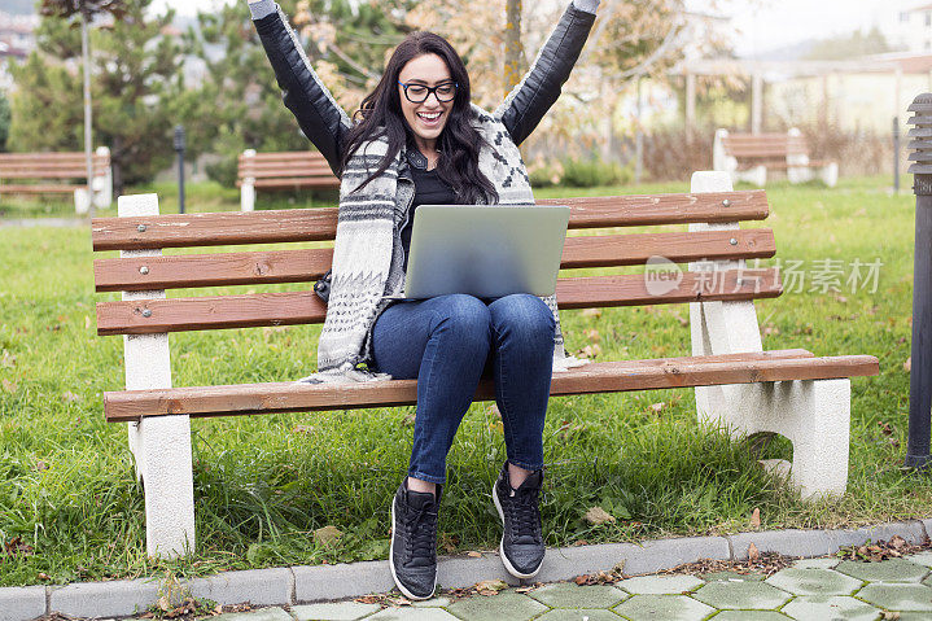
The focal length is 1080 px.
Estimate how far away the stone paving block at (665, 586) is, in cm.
290.6
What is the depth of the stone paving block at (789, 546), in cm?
309.8
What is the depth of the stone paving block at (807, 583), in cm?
289.6
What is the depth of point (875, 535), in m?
3.143
